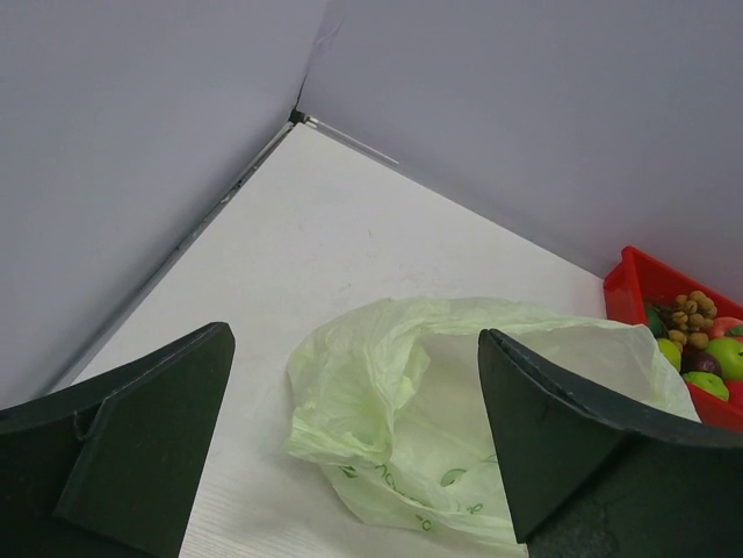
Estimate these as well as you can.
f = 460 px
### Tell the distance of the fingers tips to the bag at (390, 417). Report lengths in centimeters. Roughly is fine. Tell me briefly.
Measured at the fingertips, my distance to the bag at (390, 417) is 20 centimeters.

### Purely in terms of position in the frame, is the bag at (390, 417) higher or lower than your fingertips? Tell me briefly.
In the frame, the bag at (390, 417) appears lower than the fingertips.

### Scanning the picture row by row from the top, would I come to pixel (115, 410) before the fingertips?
No.

